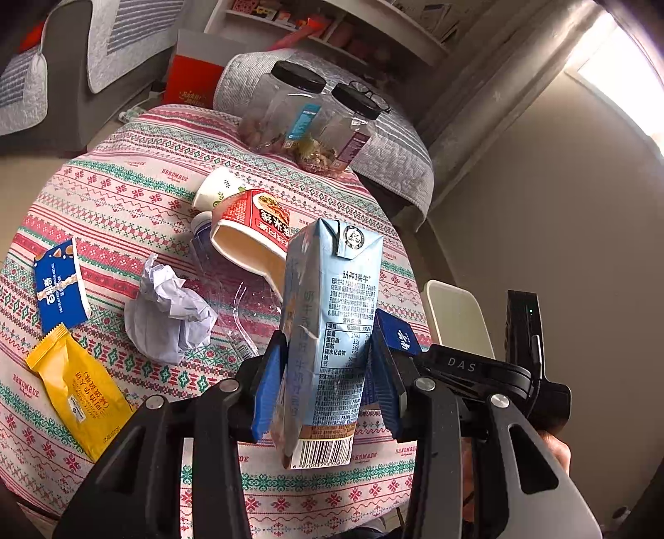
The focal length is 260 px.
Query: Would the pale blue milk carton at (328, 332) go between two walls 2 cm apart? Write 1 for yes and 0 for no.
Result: 0
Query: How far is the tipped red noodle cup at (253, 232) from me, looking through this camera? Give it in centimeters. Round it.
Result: Around 18 cm.
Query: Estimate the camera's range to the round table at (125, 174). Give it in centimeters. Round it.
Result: 25 cm.
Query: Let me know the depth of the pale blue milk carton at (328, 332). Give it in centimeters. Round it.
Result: 10 cm, roughly.
